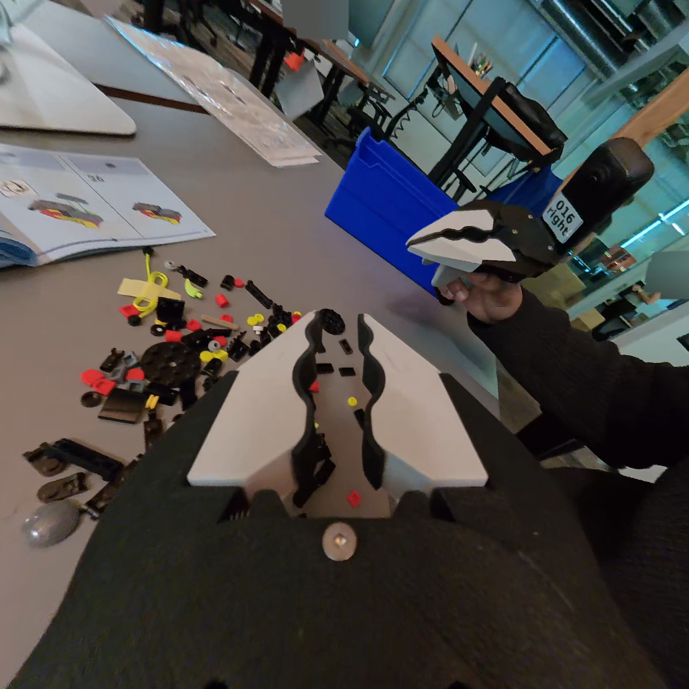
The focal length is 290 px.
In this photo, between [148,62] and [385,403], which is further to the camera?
[148,62]

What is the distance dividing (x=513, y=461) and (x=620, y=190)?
0.272 metres

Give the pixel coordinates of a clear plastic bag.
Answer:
[224, 93]

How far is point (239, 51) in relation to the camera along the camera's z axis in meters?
3.463

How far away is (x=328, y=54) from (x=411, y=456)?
3.587 metres

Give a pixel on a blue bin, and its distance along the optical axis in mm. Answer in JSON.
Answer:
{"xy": [380, 208], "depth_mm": 415}

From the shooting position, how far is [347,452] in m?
0.216

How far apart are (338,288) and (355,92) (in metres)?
4.865

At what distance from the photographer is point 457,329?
1.582 ft

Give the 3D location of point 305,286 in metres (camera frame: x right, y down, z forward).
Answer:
(-0.041, -0.061, 0.307)

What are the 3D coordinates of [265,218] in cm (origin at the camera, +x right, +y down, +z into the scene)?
(-9.3, -14.8, 34.0)

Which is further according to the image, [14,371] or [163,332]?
[163,332]

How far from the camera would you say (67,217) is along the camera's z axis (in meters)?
0.192

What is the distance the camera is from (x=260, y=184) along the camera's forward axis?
1.249ft

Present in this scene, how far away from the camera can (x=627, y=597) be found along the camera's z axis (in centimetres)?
19.0

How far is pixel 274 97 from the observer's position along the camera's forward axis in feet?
9.597

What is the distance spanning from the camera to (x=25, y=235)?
0.171m

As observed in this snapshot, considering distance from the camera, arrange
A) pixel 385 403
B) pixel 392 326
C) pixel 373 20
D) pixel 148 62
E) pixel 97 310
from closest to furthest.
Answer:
pixel 385 403 → pixel 97 310 → pixel 392 326 → pixel 148 62 → pixel 373 20

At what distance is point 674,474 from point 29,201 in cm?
51.3
